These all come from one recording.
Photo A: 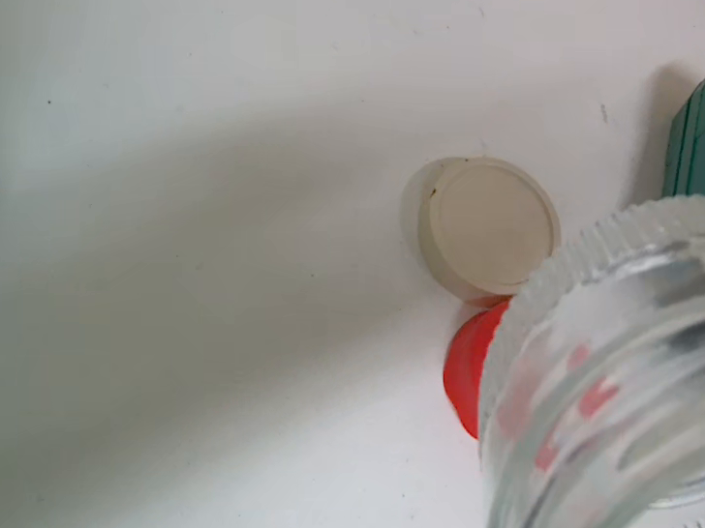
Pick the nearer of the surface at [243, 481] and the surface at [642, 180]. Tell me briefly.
The surface at [243, 481] sits closer.
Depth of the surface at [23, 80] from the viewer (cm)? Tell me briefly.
Roughly 34.6 cm from the viewpoint.
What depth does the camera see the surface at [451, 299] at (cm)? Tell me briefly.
Around 34.5 cm.
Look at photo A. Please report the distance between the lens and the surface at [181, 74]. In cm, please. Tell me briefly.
Looks like 36.4 cm.
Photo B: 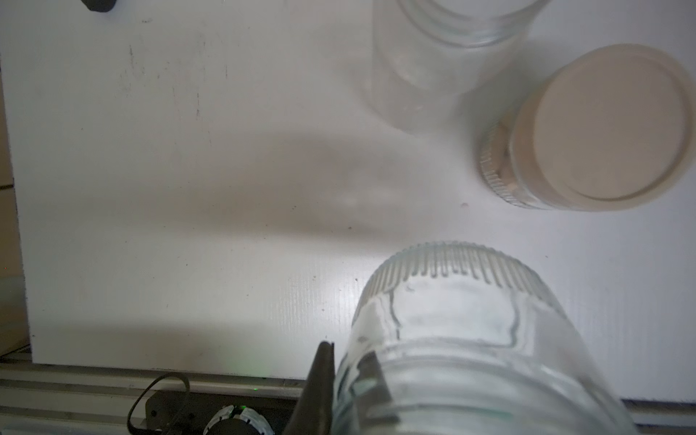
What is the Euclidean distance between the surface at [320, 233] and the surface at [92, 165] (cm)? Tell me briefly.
The distance is about 23.4 cm.
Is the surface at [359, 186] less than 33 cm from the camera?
yes
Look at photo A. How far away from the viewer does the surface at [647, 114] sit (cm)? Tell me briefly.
I'd say 42.4 cm.
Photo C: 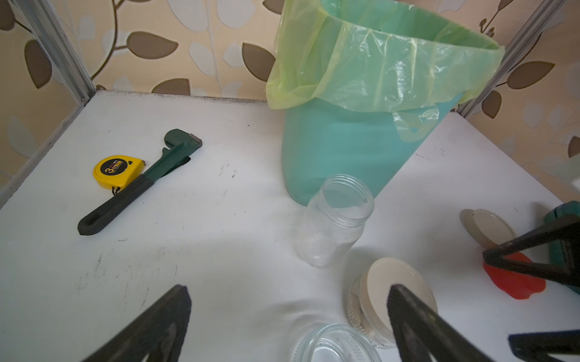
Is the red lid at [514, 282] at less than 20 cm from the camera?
no
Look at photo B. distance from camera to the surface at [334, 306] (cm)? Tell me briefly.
22.0 cm.
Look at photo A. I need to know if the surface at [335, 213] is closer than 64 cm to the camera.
yes
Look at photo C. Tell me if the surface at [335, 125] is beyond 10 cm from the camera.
yes
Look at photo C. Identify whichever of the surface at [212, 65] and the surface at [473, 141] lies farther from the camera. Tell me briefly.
The surface at [473, 141] is further.
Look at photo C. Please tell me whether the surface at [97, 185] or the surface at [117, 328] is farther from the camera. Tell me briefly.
The surface at [97, 185] is the more distant one.
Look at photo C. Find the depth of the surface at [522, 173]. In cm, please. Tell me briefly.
Roughly 54.7 cm.
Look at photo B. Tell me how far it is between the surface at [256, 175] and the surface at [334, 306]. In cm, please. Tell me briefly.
My estimate is 13.2 cm.
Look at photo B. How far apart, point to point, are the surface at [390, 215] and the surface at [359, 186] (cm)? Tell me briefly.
3.6 cm or so.
